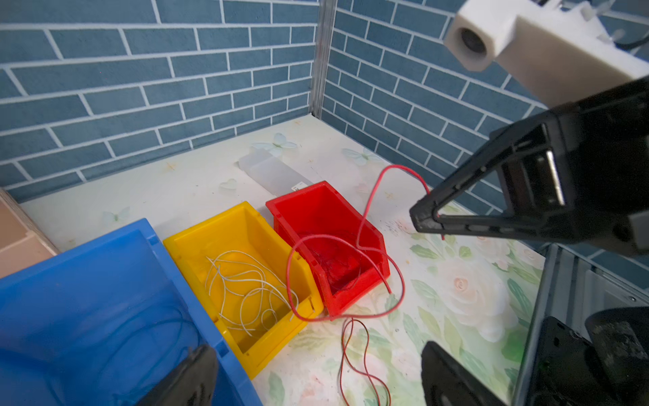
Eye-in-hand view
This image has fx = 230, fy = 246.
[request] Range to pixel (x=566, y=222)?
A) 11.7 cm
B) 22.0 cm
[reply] A
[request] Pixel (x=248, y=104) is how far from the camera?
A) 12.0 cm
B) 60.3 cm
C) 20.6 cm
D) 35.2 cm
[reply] B
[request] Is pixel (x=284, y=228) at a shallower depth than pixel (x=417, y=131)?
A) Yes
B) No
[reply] A
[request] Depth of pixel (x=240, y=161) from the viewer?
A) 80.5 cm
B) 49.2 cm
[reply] B
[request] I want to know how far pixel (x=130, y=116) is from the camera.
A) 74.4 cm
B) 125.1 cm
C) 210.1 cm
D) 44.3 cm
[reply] D
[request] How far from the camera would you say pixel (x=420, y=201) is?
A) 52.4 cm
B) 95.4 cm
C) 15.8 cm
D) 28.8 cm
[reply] C
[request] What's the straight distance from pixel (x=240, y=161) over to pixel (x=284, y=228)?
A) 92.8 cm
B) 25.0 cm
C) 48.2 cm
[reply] B
